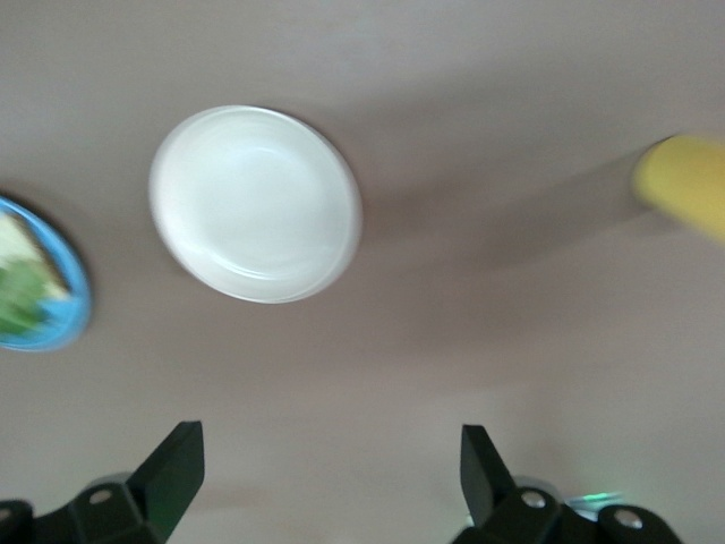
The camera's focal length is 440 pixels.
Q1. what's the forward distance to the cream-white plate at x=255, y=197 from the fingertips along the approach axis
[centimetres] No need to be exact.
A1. about 29 cm

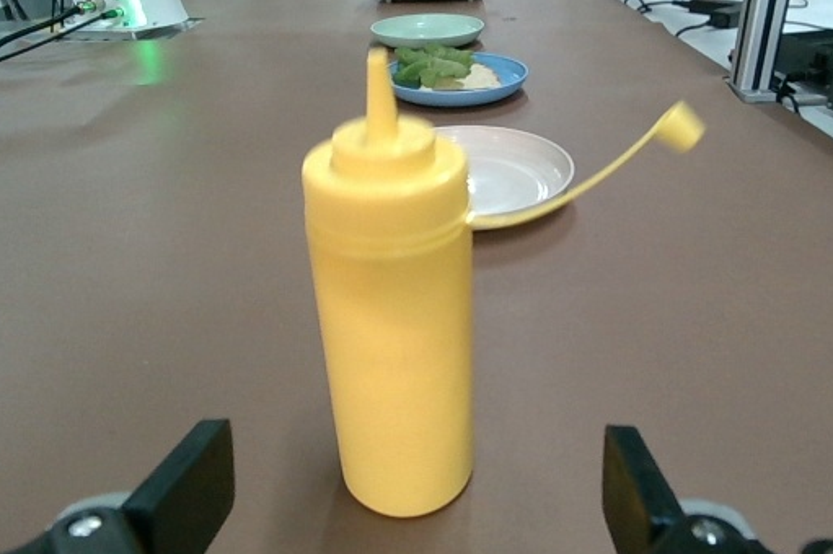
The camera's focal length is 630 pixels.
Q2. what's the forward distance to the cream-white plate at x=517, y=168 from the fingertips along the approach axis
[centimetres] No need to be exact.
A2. about 44 cm

